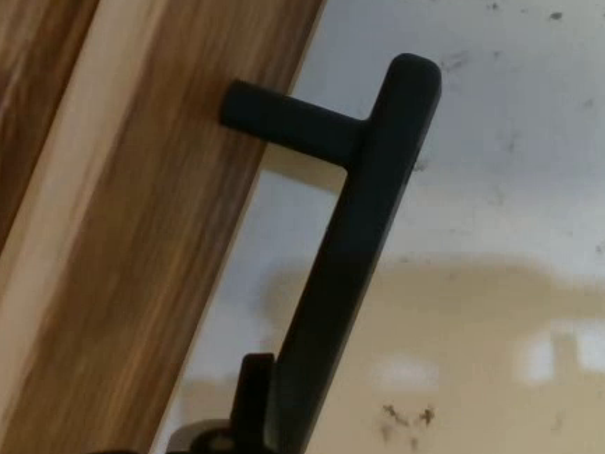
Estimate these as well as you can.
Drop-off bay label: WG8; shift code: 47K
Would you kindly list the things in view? In view are a black bar handle, a brown panel with a striped grain, a pale marked surface with shadows on it, and part of a dark object at the bottom edge.
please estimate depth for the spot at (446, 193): Around 29.0 centimeters.
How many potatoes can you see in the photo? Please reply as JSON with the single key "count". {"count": 0}
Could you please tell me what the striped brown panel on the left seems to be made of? It seems to be made of wood, or a wood-look material.
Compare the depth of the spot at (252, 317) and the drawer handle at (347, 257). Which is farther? The spot at (252, 317).
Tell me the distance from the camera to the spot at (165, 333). Around 26.2 centimeters.
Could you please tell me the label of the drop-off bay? The drop-off bay label is WG8.
